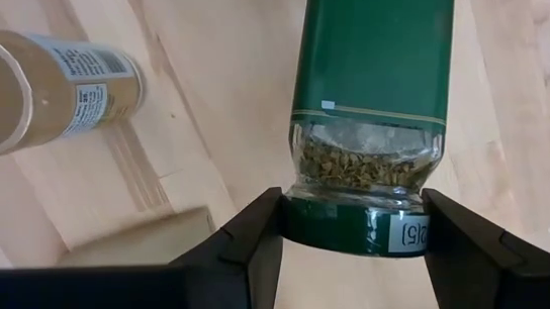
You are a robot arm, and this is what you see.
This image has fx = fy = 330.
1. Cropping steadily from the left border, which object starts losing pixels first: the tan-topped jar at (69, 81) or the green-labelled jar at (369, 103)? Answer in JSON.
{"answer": "the tan-topped jar"}
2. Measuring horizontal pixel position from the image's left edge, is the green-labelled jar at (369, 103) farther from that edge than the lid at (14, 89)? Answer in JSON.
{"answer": "yes"}
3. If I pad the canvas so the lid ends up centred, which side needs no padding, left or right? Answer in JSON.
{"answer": "right"}
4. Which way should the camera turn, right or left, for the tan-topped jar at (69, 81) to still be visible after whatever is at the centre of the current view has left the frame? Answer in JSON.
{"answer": "left"}
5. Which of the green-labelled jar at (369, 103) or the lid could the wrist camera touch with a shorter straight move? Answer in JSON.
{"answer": "the green-labelled jar"}
